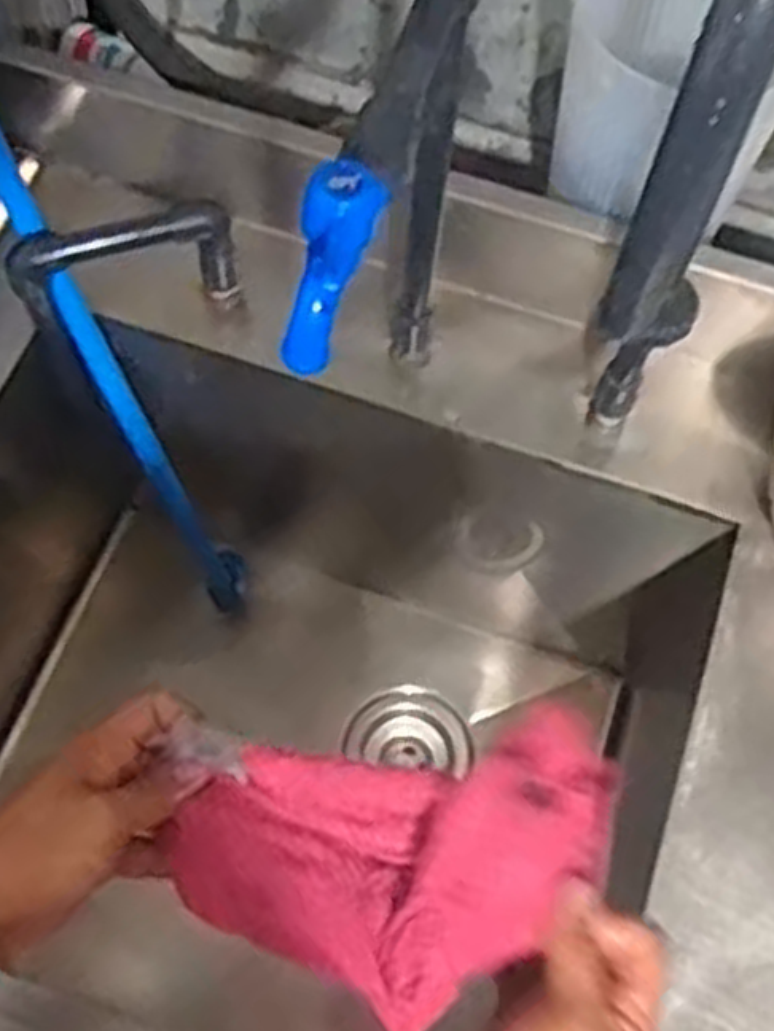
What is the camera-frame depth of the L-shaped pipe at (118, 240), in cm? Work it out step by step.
Edges: (9, 282), (235, 248)
Physical size parallel to the image plane ~ 15.7 cm
Apparent size = sqrt((235 - 9)**2 + (282 - 248)**2) = 229 px
Focal length ~ 1220 px
Distance from the camera = focal length * physical size / apparent size = 1220 * 15.7 / 229 = 83.6 cm
